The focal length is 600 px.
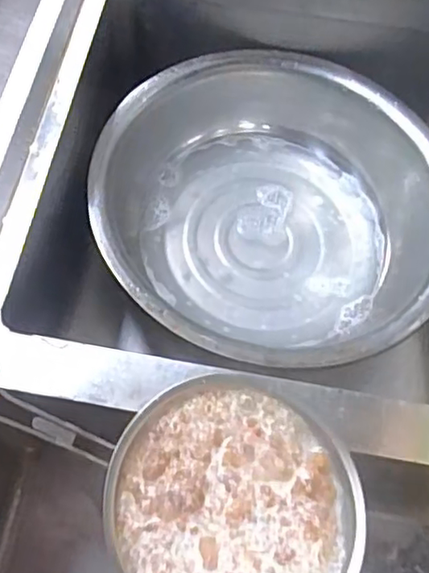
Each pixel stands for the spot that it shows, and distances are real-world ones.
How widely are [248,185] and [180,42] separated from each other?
0.239 meters

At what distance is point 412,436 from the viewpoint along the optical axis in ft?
1.829

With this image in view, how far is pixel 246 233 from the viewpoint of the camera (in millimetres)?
896

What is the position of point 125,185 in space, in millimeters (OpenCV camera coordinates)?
(-133, -153, 874)

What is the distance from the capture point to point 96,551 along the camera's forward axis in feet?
2.386

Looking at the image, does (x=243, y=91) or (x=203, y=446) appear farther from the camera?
(x=243, y=91)

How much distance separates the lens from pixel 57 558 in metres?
0.718

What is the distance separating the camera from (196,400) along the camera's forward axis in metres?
0.464

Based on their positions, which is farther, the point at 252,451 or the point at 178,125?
the point at 178,125

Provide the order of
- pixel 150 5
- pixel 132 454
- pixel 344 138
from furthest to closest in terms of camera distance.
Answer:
1. pixel 344 138
2. pixel 150 5
3. pixel 132 454

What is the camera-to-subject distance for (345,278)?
2.877 feet

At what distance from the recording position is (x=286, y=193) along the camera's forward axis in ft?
3.046

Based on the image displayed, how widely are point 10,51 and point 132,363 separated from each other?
151.6 cm

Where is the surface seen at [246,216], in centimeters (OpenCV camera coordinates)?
(4.6, -11.1, 90.5)

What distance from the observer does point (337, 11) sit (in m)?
0.794

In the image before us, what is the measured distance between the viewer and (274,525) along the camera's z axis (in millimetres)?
439

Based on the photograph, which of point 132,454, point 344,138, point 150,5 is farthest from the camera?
point 344,138

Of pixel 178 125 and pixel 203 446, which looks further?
pixel 178 125

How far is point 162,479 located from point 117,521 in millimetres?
41

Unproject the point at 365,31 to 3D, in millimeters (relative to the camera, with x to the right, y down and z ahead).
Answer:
(208, -357, 816)

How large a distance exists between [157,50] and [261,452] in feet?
2.005

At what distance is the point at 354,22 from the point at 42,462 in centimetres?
70.5

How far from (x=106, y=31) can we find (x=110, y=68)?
0.053m
